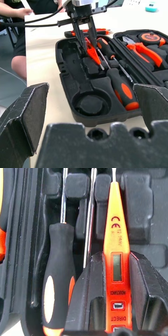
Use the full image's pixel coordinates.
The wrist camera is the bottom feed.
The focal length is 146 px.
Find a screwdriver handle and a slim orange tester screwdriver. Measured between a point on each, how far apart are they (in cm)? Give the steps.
Screwdriver handle: pixel (58, 270), depth ≈ 10.4 cm
Slim orange tester screwdriver: pixel (116, 233), depth ≈ 9.2 cm
Gap across the image ≈ 4.7 cm
Depth gap = 10.4 − 9.2 = 1.2 cm
Straight-line distance = √(gap across the image² + depth gap²) = √(4.7² + 1.2²) = 4.9 cm
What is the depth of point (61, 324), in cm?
9.9
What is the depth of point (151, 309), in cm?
6.2
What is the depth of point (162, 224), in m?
0.115
